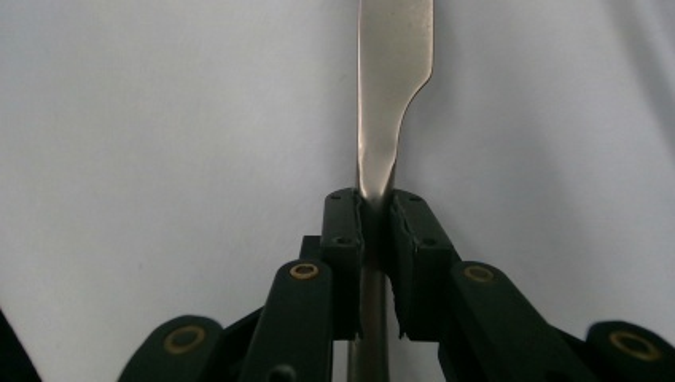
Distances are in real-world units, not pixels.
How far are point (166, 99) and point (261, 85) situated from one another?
0.033 meters

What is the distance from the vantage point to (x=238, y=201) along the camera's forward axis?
0.118 meters

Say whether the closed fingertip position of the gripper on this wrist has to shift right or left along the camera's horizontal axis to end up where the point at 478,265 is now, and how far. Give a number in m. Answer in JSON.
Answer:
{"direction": "right", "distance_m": 0.020}

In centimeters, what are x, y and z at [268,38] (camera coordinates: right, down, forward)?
(-2.3, -5.1, 11.6)

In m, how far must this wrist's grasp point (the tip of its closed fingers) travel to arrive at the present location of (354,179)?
0.019

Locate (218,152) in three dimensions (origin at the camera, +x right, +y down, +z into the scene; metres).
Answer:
(-0.040, -0.013, 0.118)

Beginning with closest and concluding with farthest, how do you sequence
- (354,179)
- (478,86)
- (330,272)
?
(330,272) → (354,179) → (478,86)

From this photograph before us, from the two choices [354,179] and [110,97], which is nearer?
[354,179]

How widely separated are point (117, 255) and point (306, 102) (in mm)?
84

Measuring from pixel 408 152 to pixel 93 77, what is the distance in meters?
0.109

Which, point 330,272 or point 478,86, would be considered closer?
point 330,272

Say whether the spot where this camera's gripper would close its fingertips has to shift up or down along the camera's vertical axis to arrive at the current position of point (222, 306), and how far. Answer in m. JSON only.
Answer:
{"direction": "down", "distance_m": 0.033}

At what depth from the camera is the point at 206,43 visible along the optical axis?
11.6cm

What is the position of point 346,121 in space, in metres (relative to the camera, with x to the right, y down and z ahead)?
(0.003, -0.023, 0.117)

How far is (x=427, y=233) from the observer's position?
3.02 inches

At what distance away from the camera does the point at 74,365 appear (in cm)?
12.0

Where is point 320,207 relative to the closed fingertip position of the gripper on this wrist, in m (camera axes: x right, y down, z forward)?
(-0.014, -0.001, 0.005)

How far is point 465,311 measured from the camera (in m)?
0.061

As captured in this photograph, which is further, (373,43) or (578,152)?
(578,152)

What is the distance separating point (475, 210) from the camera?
0.117 meters

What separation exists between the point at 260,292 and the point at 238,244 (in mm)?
18

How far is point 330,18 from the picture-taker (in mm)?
116

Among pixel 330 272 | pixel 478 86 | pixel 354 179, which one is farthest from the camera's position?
pixel 478 86

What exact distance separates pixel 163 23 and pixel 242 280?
0.301ft

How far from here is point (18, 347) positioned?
12.0 centimetres

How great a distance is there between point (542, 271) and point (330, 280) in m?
0.089

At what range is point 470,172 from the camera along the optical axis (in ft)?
0.384
